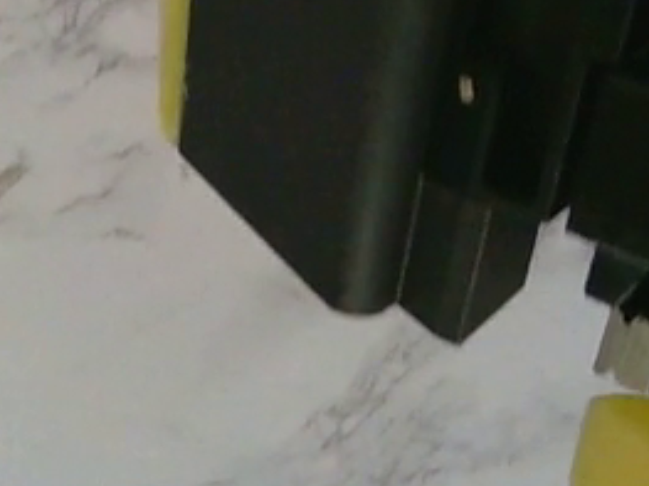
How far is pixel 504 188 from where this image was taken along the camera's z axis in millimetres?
115

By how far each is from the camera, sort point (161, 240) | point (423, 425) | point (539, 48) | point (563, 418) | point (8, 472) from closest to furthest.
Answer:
point (539, 48)
point (8, 472)
point (161, 240)
point (423, 425)
point (563, 418)

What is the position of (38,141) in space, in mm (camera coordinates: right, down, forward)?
(-72, -25, 236)

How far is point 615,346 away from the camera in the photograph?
11.7cm

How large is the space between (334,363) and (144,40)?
0.104 m

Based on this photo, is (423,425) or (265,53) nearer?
(265,53)

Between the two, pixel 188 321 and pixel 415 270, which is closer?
pixel 415 270

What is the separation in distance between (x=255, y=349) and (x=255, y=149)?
0.145 m

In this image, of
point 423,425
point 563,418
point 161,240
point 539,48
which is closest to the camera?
point 539,48

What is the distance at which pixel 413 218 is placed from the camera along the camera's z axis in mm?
121

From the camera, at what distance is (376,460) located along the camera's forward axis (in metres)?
0.284

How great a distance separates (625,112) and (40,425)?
0.175m

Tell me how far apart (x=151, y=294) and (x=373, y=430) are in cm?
7.8

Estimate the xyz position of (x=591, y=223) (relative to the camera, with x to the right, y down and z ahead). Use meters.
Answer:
(0.029, -0.002, 0.109)

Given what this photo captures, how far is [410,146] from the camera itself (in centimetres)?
11.5

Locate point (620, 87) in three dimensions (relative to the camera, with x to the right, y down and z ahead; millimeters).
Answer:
(30, -16, 102)

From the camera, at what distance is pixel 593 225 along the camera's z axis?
10.9 cm

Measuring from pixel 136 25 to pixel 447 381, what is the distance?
0.139 m

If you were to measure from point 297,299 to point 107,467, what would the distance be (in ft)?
0.222

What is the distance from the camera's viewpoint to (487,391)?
12.03 inches

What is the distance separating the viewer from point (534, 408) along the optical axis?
31.5cm

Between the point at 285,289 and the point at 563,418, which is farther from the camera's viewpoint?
the point at 563,418

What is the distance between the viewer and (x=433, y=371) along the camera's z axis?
0.295m
